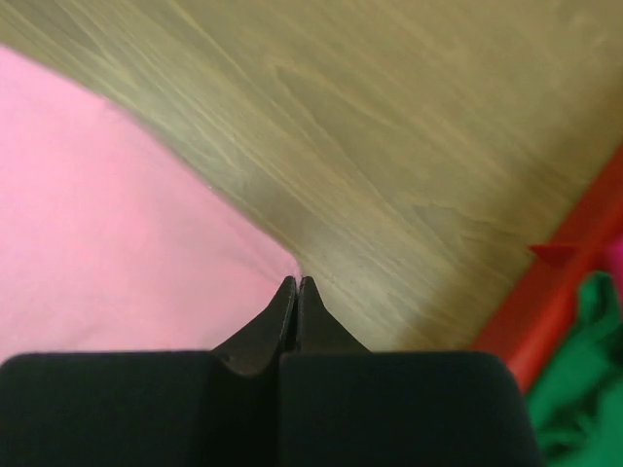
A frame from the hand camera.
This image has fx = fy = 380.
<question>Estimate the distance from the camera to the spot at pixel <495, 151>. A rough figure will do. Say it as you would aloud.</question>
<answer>Twenty-seven centimetres</answer>
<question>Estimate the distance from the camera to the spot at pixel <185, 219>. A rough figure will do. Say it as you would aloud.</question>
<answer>Twenty-five centimetres</answer>
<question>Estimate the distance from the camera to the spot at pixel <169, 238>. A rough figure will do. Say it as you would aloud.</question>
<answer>Twenty-five centimetres</answer>
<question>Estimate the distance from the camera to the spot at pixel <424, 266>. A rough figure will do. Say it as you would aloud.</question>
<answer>Twenty-six centimetres</answer>
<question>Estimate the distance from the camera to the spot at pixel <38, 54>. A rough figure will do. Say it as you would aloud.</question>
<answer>Twenty-five centimetres</answer>
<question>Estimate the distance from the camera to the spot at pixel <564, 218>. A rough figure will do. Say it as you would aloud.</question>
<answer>Twenty-seven centimetres</answer>
